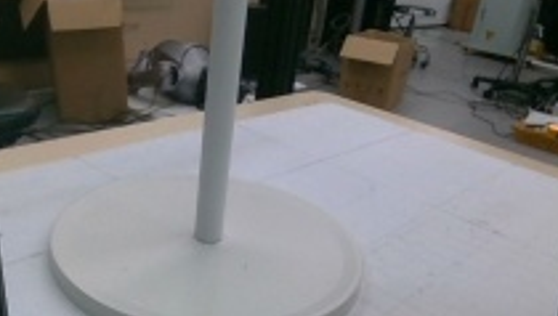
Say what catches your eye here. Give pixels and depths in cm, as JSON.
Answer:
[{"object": "smooth white stand", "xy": [203, 266], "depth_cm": 35.7}]

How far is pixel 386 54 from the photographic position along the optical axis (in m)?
3.119

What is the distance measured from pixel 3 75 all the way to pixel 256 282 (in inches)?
92.41

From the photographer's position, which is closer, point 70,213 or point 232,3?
point 232,3

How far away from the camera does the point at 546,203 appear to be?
57.9 centimetres

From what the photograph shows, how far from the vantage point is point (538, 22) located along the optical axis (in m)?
3.907

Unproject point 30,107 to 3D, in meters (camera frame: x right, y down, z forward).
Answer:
(-0.569, -0.116, 1.286)

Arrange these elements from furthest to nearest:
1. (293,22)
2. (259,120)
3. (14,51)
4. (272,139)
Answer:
(14,51) → (293,22) → (259,120) → (272,139)

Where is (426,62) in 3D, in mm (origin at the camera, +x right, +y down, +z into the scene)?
(1036, -672, 4321)

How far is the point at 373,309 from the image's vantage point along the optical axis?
0.363 m

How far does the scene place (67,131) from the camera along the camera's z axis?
226.8cm

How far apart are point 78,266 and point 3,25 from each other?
7.489 ft

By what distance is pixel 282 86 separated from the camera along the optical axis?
7.092ft

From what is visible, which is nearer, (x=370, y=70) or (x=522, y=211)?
(x=522, y=211)

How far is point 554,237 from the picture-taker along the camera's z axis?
0.506m

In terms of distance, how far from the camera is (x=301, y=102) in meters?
0.808

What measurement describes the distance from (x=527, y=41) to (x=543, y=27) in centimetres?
14.6

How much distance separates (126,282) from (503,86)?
147.55 inches
